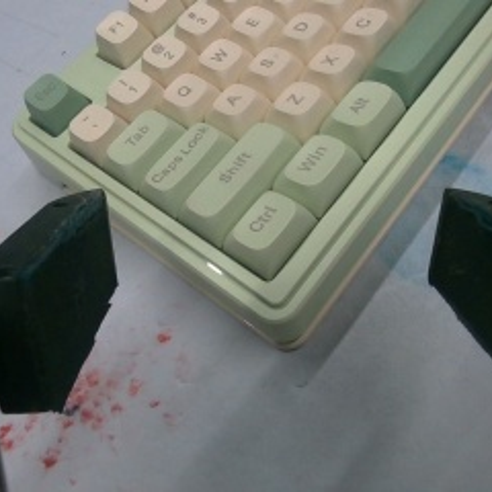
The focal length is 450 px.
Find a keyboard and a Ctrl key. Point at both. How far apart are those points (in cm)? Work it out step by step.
Keyboard: at (257, 117), depth ≈ 14.5 cm
Ctrl key: at (269, 232), depth ≈ 12.0 cm
Difference across the image ≈ 3.8 cm
Depth difference = 14.5 - 12.0 = 2.5 cm
Straight-line distance = √(difference across the image² + depth difference²) = √(3.8² + 2.5²) = 4.5 cm
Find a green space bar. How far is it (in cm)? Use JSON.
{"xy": [415, 56], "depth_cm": 13.6}
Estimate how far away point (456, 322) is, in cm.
12.4
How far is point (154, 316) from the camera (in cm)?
15.1
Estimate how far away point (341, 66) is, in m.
0.14
